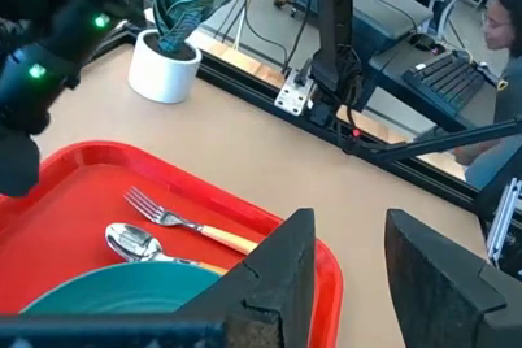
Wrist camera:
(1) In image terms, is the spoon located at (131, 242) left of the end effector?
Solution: yes
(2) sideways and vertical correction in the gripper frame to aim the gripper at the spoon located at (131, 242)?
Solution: 20.9 cm left, then 19.1 cm down
